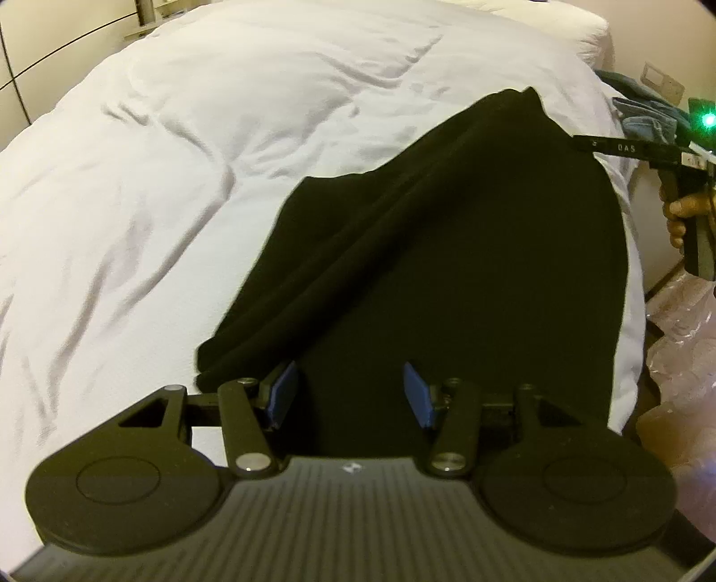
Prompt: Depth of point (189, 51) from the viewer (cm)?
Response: Approximately 45.3 cm.

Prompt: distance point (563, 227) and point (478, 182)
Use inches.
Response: Estimated: 3.0 in.

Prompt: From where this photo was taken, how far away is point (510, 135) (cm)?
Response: Maybe 26.9 cm.

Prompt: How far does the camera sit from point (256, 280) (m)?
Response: 0.200 m or so.

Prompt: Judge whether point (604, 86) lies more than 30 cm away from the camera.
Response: yes

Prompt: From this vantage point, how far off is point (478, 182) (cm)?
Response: Somewhere near 23.8 cm.

